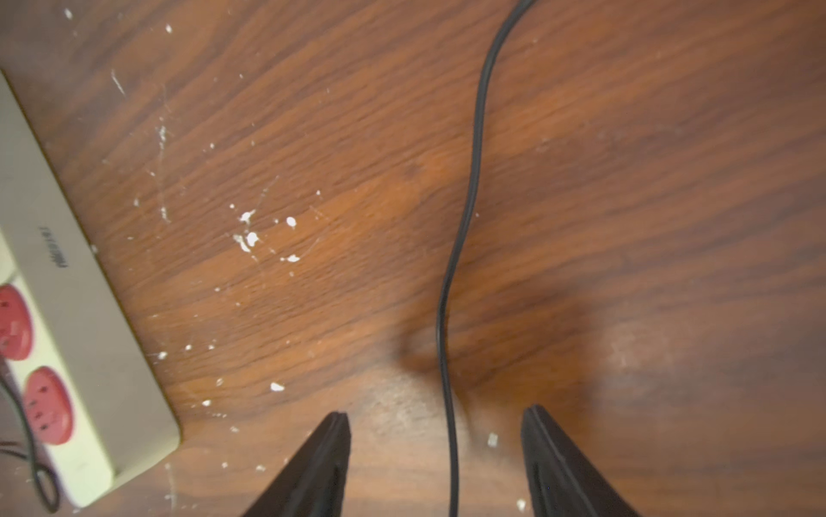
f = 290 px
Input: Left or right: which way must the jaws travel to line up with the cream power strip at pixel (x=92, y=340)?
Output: left
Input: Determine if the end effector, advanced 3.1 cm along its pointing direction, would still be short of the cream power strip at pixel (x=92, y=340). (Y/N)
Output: Y
